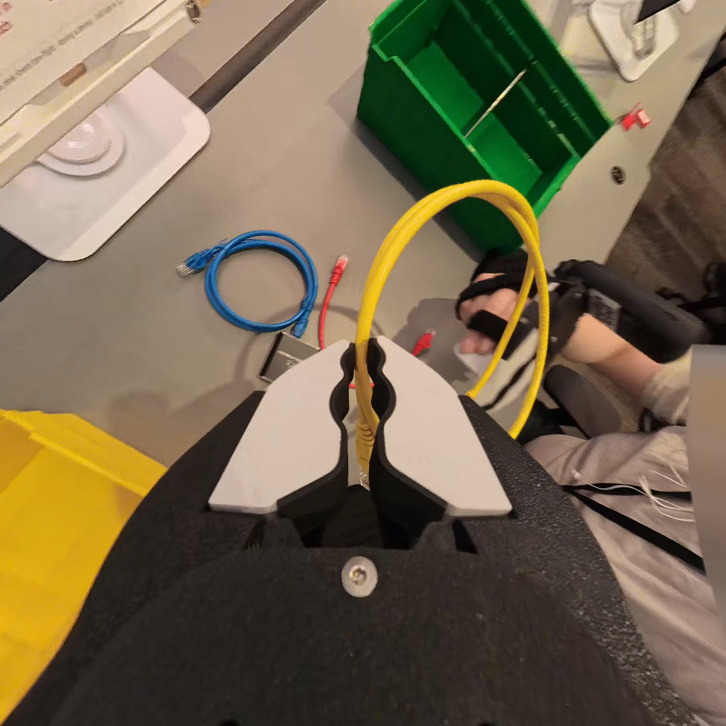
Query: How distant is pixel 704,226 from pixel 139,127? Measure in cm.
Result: about 271.4 cm
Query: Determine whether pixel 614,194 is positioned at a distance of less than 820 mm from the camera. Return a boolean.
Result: true
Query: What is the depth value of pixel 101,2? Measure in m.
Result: about 0.192 m
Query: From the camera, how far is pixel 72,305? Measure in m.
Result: about 0.308 m
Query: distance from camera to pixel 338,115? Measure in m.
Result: about 0.404 m
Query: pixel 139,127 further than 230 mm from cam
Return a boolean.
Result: true
